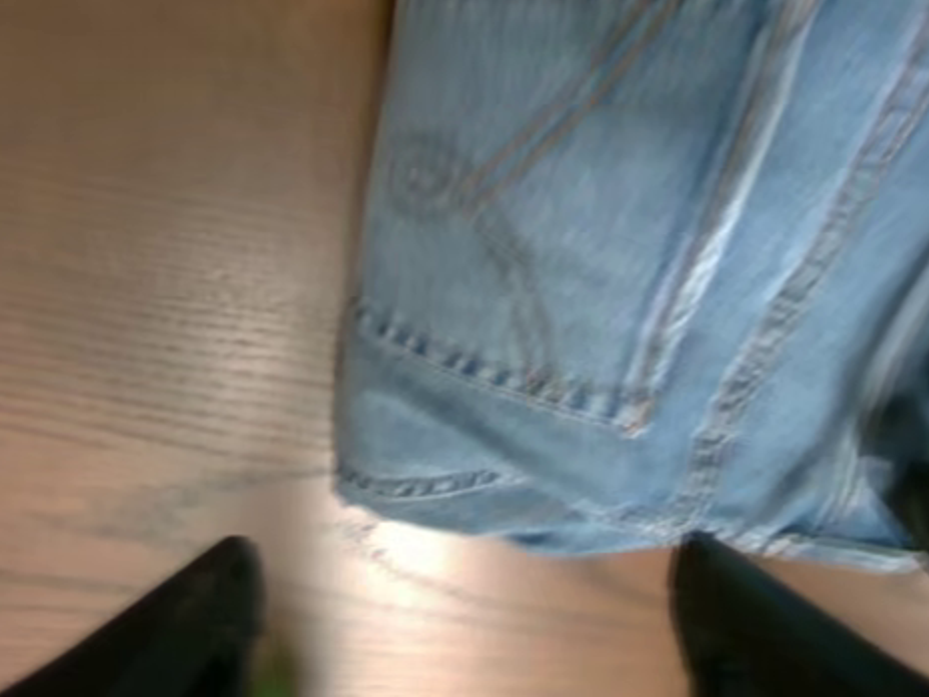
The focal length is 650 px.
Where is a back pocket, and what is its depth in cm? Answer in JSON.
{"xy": [521, 257], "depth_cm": 24.4}
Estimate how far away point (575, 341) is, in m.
0.261
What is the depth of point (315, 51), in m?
0.219
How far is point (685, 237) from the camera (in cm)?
24.6
